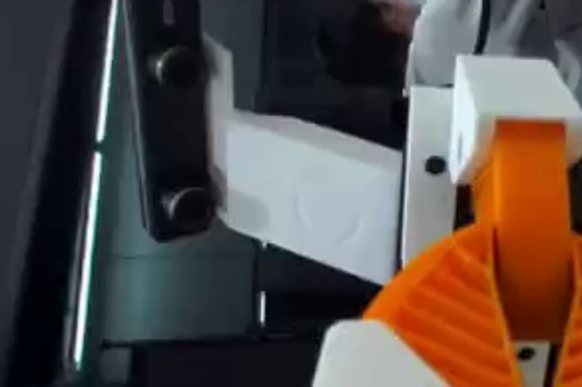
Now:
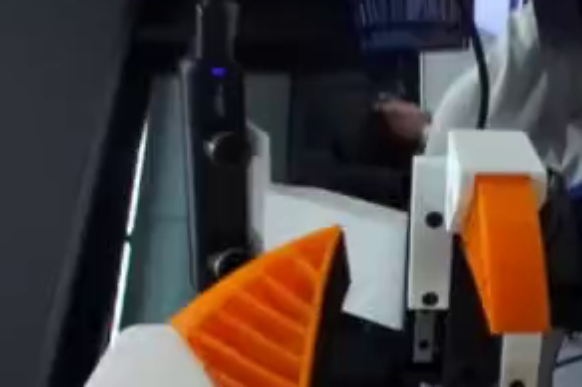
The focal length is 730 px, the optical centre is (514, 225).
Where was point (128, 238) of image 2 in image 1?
[98, 146]
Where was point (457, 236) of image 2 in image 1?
[465, 189]
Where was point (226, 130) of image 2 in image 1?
[178, 44]
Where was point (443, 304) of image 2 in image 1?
hidden
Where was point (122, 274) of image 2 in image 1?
[93, 187]
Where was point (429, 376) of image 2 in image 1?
hidden
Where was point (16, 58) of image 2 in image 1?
out of view
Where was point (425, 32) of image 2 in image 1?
out of view
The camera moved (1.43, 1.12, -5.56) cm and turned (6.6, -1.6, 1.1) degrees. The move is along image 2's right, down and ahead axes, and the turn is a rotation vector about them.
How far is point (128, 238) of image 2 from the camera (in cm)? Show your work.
In image 1: (98, 146)
Lens distortion: small
Without the rotation = (98, 146) rotated by (-6.6, 1.6, -1.1) degrees = (126, 239)
Shift in x = 126 - 128 = -2 px, too small to triangulate
Estimated depth ≈ 272.3 cm
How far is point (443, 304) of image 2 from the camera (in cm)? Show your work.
In image 1: hidden, so can't triangulate
Estimated depth ≈ 34.4 cm
